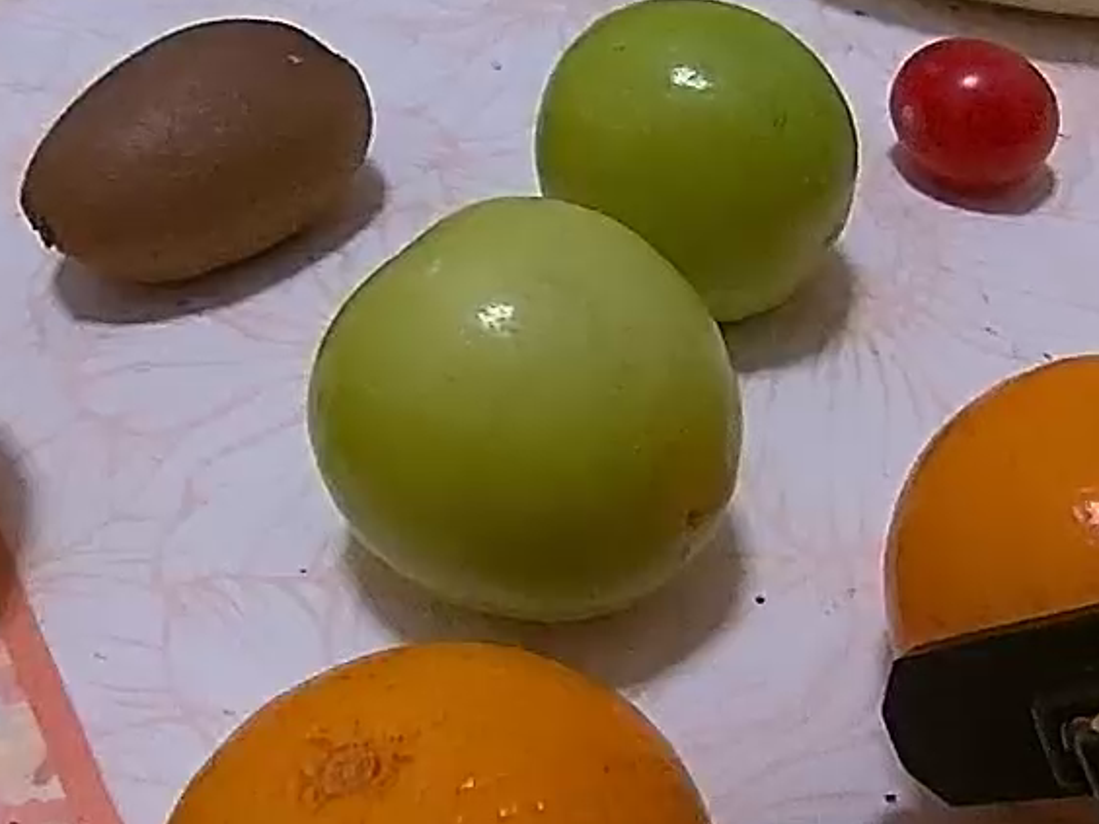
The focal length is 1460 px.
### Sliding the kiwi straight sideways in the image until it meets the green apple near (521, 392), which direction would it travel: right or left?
right

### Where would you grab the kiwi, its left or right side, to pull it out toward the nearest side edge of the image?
left

